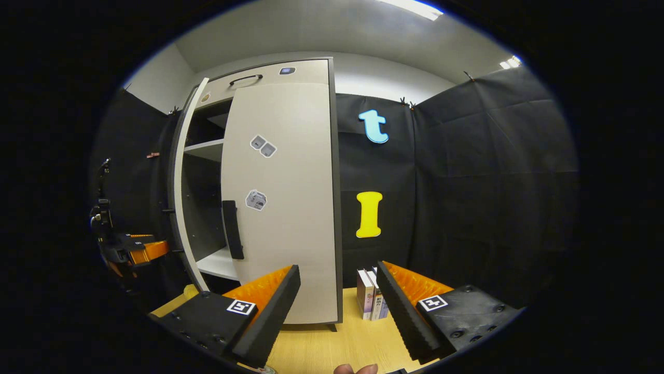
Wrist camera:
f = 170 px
Find the cabinet and give the pixel.
Answer: 208,151
Please estimate how far pixel 407,200 lies from pixel 344,66. Measure in cm. Number only.
Answer: 161.2
For this image, determine the depth of pixel 418,215. Measure in cm. Number only.
Answer: 109.2
